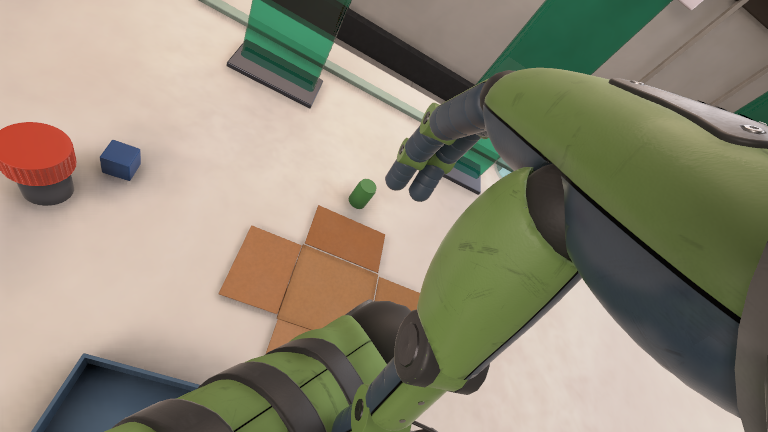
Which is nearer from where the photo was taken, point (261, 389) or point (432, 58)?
point (261, 389)

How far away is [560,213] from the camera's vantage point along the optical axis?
74mm

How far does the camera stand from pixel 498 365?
0.669 metres

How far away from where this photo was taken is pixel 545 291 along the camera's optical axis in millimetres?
80

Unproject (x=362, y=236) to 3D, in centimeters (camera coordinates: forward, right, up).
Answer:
(67.0, -3.9, -3.7)

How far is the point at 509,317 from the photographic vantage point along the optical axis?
0.084 m

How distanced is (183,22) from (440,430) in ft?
2.881

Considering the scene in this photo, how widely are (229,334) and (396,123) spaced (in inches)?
23.88

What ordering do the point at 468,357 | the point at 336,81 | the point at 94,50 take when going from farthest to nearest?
the point at 336,81 > the point at 94,50 > the point at 468,357

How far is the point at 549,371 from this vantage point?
2.356ft

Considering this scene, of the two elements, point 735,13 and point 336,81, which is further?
point 735,13

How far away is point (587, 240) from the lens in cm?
6.5

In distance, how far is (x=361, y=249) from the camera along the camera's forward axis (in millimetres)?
654

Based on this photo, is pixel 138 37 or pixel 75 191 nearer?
pixel 75 191

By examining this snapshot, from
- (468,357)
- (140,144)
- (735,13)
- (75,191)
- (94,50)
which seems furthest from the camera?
(735,13)

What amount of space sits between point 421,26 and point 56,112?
2305mm

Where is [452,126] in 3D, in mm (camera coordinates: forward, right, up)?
(153, 28, 37)

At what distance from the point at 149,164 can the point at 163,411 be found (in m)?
0.529

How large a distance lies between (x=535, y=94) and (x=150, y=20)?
853mm

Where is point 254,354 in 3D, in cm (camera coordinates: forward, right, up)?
(49.3, -17.1, -18.3)

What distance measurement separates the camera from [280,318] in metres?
0.530

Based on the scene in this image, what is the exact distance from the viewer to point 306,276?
0.582m

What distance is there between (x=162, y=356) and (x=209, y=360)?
2.06 inches
